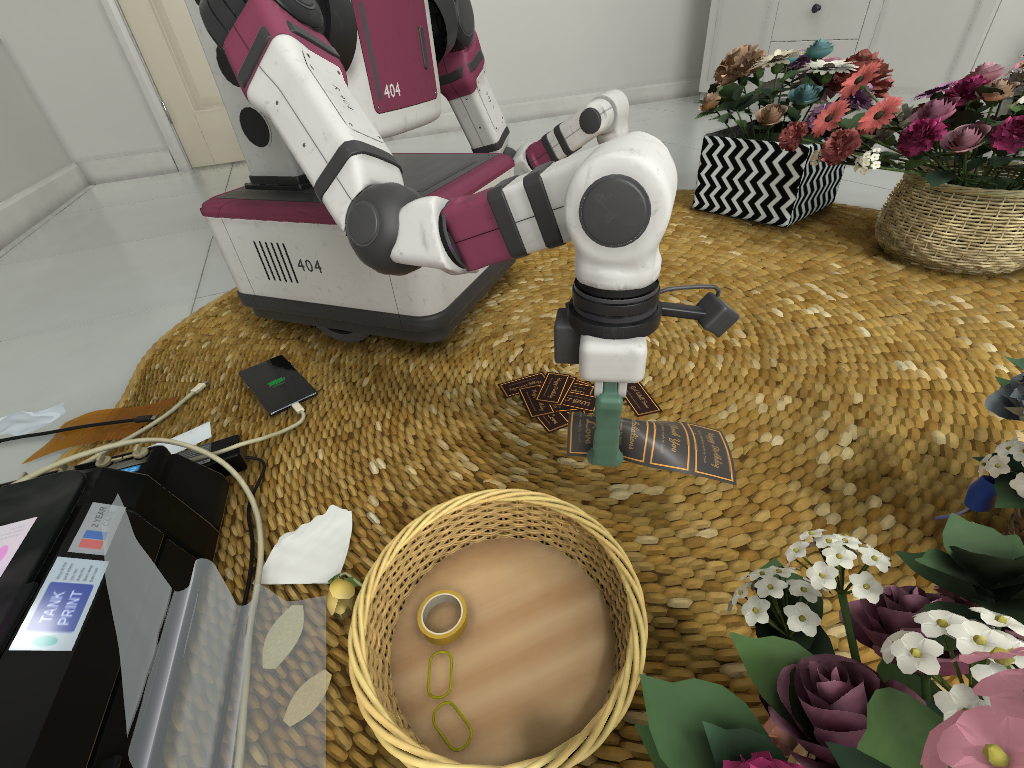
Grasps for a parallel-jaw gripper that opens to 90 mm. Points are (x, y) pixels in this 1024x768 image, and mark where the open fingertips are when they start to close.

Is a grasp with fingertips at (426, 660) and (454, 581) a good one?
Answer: Yes

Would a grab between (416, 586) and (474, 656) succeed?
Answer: No

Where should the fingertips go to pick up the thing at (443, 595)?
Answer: [[427, 672], [457, 574]]

